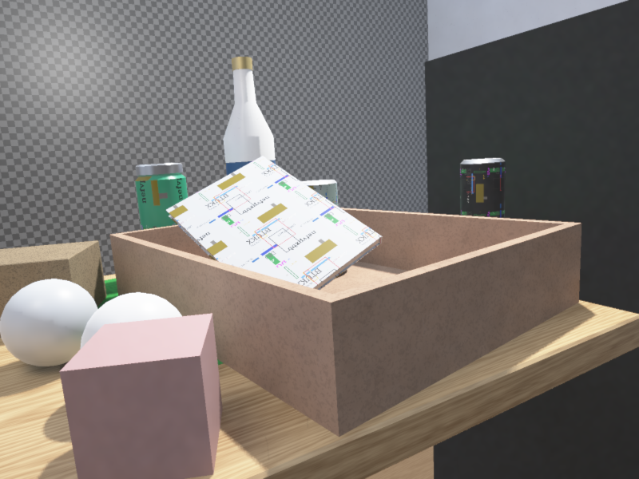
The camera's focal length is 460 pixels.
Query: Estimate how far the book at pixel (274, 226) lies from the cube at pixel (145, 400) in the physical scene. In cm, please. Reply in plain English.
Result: Straight-line distance, the cube at pixel (145, 400) to the book at pixel (274, 226): 29.3 cm.
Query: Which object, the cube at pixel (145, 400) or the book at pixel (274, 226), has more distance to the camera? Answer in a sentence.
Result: Measured from the camera, the farther of the cube at pixel (145, 400) and the book at pixel (274, 226) is the book.
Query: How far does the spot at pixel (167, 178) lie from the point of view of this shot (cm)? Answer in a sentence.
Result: The photo places the spot at pixel (167, 178) at a depth of 58.6 cm.
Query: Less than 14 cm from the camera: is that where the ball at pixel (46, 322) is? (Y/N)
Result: N
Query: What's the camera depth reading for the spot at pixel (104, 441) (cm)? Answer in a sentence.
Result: The spot at pixel (104, 441) is at a depth of 21.3 cm.
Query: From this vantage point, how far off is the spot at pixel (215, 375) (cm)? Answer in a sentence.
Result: The estimated depth of the spot at pixel (215, 375) from the camera is 26.1 cm.
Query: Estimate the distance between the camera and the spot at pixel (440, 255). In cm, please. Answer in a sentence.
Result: The spot at pixel (440, 255) appears at a camera distance of 53.3 cm.
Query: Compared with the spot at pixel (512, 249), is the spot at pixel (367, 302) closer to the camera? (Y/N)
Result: Y
